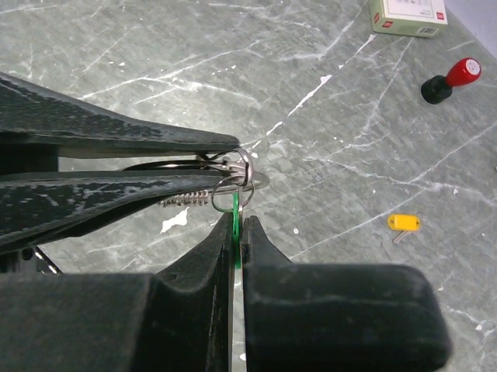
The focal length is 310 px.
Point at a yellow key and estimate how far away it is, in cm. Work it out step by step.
Location: (406, 222)
Edges: (387, 221), (420, 223)
Apparent size = sqrt((420 - 387)**2 + (223 - 221)**2) = 33 px
Actual size ~ 4.9 cm
Distance from the camera = focal length * actual size / apparent size = 310 * 4.9 / 33 = 46.0 cm
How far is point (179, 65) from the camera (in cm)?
40.4
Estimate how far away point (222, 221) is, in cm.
13.6
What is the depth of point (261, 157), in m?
0.40
